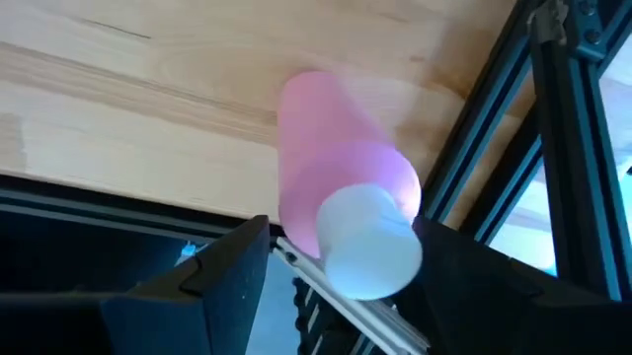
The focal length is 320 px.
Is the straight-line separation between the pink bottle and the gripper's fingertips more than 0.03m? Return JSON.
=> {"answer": false}
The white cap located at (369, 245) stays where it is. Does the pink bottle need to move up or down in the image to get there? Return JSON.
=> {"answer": "down"}
